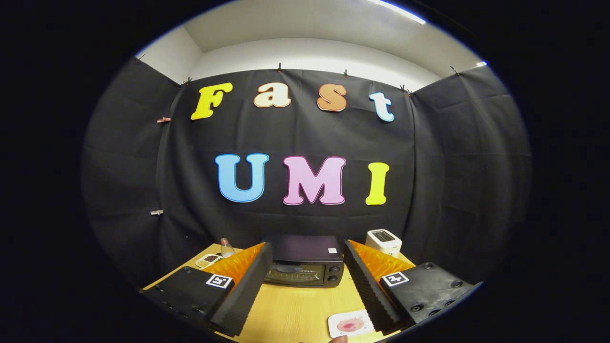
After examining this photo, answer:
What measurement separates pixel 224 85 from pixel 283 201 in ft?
3.385

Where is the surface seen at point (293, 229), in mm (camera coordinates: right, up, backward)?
(-93, -351, -868)

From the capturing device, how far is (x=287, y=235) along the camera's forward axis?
68.9 cm

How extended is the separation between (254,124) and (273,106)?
7.09 inches

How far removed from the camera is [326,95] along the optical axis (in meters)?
0.912

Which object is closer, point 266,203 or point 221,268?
point 221,268

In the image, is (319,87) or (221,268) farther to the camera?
(319,87)

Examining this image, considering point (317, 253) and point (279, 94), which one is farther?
point (279, 94)

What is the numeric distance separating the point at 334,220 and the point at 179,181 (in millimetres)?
1047

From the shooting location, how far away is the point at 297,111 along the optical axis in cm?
88.0

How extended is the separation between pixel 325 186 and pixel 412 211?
72.7 cm

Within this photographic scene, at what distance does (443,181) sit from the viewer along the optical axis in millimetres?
821

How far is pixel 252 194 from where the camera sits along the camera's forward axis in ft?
2.772

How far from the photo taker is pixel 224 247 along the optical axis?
1.641 ft

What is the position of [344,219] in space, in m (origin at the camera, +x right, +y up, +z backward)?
(0.214, -0.292, -0.907)

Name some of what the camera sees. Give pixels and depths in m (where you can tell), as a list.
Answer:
- white toaster (383, 242): 0.611 m
- dish (208, 259): 0.585 m
- small bottle (227, 248): 0.505 m
- wooden table (295, 309)

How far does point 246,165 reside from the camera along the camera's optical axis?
2.764ft

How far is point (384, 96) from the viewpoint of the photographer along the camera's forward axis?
96.8cm
